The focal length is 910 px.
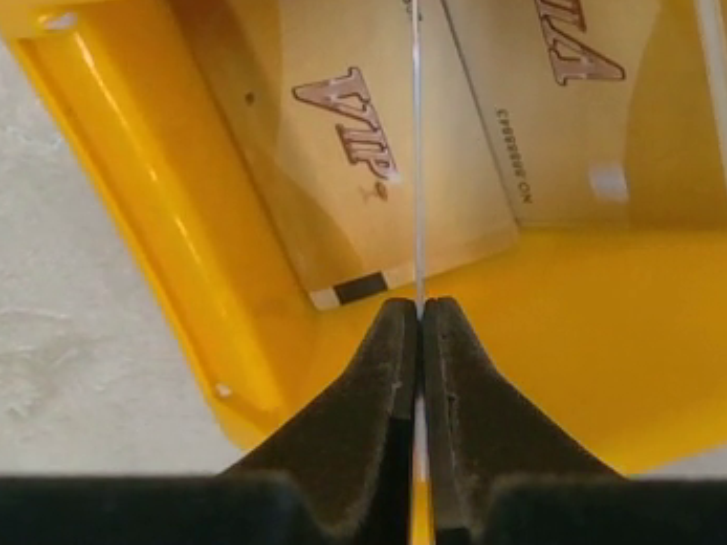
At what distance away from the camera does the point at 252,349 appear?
19.2cm

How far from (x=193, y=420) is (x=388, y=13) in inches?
4.95

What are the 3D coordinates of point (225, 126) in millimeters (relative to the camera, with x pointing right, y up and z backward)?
(-31, 33, -205)

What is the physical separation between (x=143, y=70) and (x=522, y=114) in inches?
3.26

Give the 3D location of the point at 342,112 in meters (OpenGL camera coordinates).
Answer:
(-0.004, 0.036, -0.204)

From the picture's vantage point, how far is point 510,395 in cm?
9.9

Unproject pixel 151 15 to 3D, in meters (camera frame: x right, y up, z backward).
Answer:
(-0.042, 0.052, -0.183)

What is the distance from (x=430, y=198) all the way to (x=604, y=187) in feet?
0.133

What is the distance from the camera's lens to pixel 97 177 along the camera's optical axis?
7.24 inches

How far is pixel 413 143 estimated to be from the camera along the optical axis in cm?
20.8

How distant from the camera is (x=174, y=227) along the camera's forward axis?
7.02 inches

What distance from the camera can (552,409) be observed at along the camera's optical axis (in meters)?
0.174

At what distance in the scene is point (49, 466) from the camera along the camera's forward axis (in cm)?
26.4

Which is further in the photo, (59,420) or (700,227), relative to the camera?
(59,420)

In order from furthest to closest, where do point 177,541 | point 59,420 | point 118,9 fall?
1. point 59,420
2. point 118,9
3. point 177,541

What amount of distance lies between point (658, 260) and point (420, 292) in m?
0.058

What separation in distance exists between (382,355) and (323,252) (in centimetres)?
11.0

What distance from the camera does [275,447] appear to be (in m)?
0.085

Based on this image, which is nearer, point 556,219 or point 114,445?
point 556,219

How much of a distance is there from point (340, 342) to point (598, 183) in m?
0.071

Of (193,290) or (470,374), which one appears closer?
(470,374)

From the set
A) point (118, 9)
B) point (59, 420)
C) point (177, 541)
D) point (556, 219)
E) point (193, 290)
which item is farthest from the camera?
point (59, 420)

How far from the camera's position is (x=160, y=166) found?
172mm
